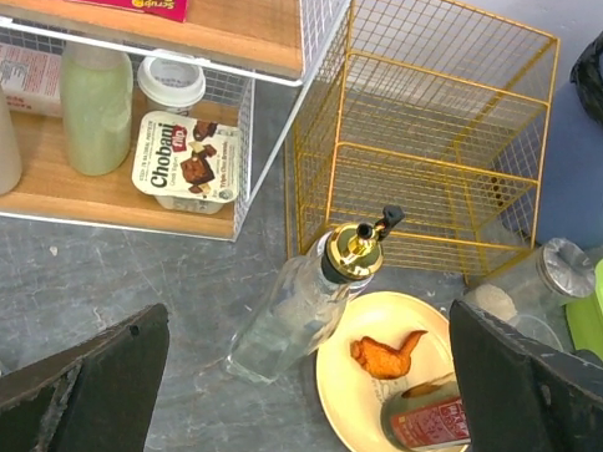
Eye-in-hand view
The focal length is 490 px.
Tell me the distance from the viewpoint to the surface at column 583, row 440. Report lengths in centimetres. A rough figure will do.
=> It's roughly 7 centimetres from the lens.
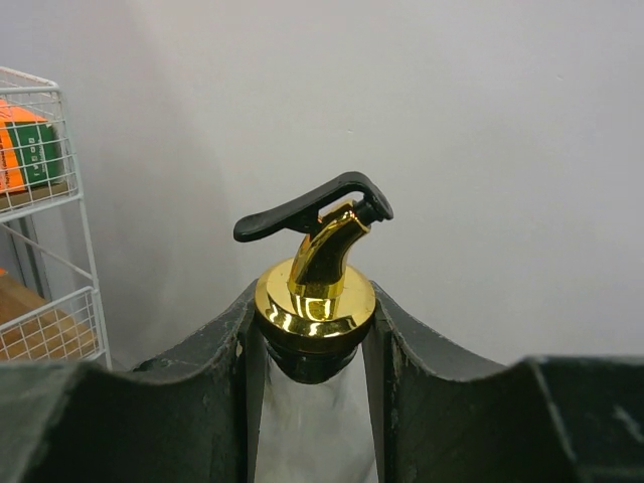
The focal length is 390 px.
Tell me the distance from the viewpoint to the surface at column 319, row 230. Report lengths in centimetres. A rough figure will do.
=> It's roughly 9 centimetres from the lens.
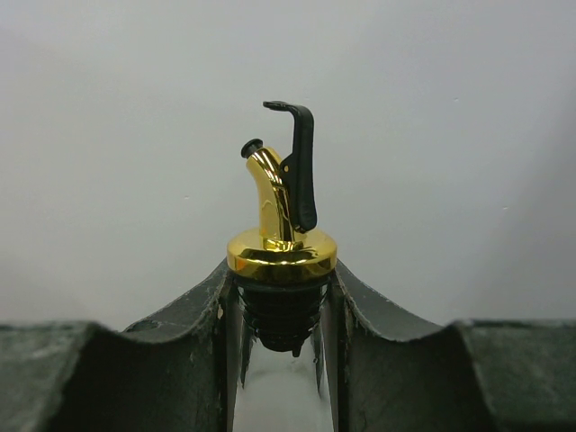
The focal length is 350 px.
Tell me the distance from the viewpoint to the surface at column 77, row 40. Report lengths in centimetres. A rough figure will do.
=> It's roughly 31 centimetres from the lens.
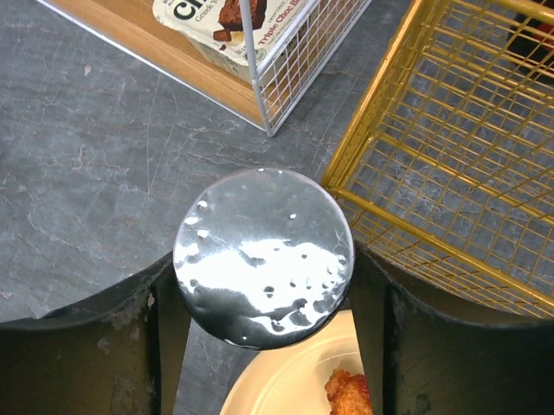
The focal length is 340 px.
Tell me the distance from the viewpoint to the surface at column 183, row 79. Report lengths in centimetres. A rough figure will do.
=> It's roughly 29 centimetres from the lens.
